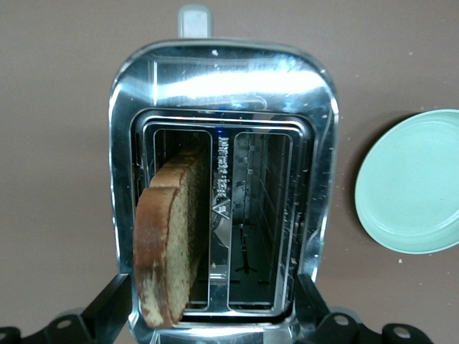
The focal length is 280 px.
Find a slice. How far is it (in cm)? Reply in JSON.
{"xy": [171, 227], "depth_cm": 16.1}
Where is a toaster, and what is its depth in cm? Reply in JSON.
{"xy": [255, 102], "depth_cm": 16.9}
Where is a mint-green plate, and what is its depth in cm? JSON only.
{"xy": [407, 186], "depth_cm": 37.7}
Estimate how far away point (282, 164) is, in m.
0.192
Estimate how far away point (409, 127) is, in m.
0.348
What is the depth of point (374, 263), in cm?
41.7
